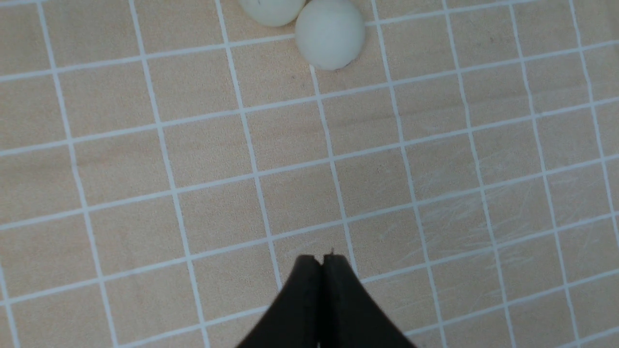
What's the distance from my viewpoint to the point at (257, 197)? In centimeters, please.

25.8 centimeters.

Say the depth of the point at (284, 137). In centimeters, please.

26.2 centimeters.

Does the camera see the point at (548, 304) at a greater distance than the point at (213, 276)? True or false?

True.

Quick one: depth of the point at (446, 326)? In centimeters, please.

28.0 centimeters.

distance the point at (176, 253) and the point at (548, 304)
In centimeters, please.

24.5 centimeters.

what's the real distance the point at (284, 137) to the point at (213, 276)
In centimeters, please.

9.1 centimeters.

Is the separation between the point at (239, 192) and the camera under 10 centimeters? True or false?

False.

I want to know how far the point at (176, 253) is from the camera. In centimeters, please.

24.9 centimeters.

